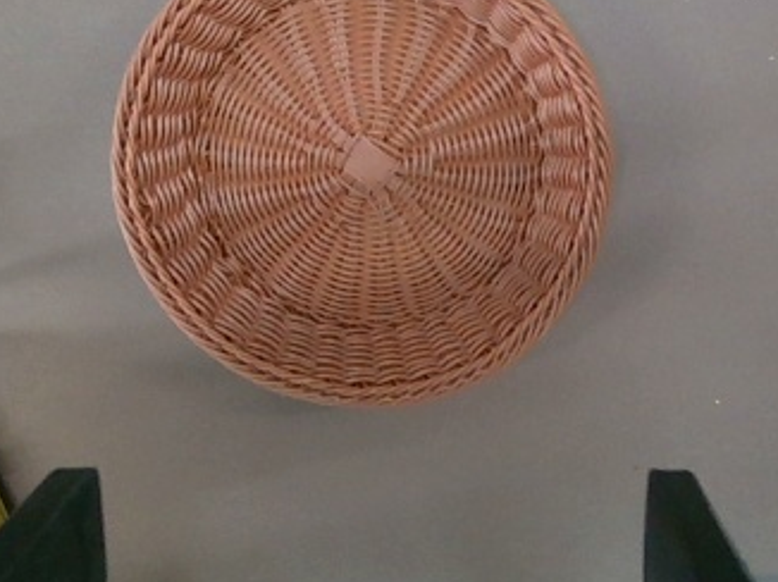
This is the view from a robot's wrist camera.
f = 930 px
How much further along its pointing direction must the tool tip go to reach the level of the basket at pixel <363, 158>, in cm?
42.5cm

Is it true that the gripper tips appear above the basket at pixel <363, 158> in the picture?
No

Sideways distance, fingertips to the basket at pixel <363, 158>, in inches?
Left: 1.6in

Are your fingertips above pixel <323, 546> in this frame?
Yes

